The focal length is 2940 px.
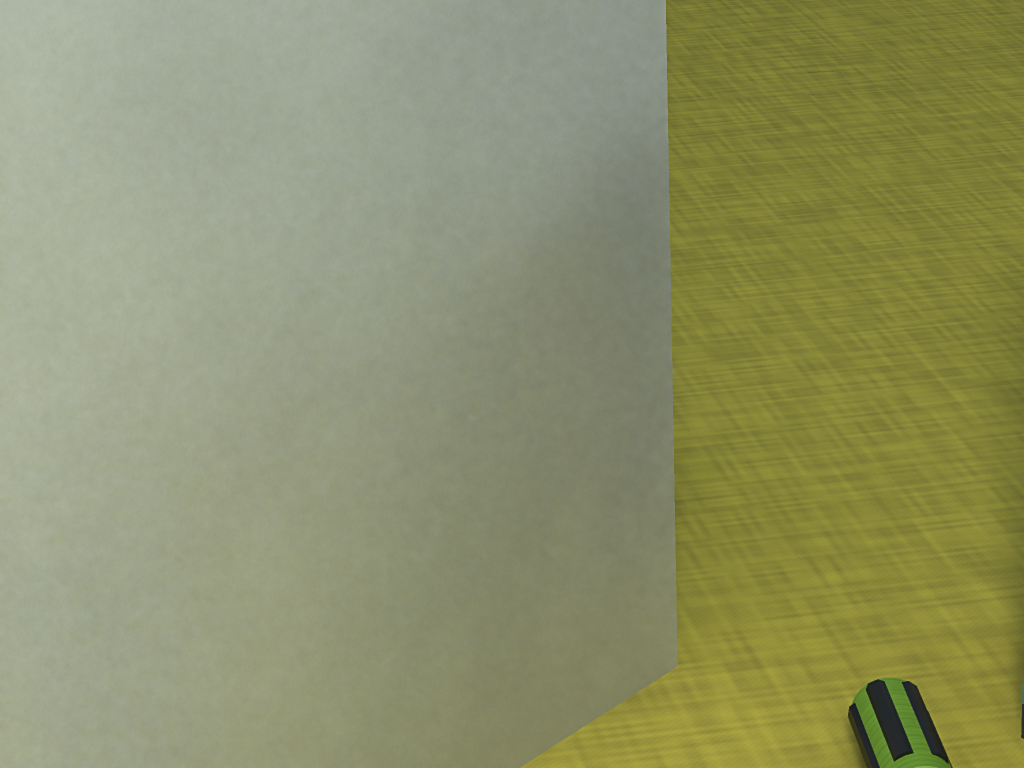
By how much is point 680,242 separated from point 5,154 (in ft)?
2.037

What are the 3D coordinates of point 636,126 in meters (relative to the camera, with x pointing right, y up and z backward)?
(0.033, 0.067, -0.769)

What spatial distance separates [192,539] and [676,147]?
68.5 cm

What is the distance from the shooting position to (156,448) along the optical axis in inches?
25.56

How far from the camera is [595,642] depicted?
2.633 feet

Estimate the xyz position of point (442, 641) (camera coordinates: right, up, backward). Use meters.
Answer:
(-0.018, -0.065, -0.747)

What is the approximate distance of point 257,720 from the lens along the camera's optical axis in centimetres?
69.5

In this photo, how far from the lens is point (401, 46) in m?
0.688

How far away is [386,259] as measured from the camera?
699mm

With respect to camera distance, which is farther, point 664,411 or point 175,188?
point 664,411

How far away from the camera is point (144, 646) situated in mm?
659

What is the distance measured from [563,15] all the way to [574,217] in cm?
5.4

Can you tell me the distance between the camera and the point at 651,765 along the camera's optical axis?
78.4 cm

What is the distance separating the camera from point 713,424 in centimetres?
100.9

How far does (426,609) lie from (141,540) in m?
0.109

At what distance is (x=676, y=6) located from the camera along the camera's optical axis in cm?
156.2

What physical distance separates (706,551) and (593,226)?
0.587ft

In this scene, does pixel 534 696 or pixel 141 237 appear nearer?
pixel 141 237

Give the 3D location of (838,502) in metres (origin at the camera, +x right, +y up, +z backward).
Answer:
(0.105, -0.038, -0.943)

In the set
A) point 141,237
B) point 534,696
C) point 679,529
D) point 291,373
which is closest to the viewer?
point 141,237

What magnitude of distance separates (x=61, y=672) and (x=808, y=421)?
422 mm

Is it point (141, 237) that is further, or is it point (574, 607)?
point (574, 607)

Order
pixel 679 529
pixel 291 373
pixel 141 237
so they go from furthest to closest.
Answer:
pixel 679 529
pixel 291 373
pixel 141 237
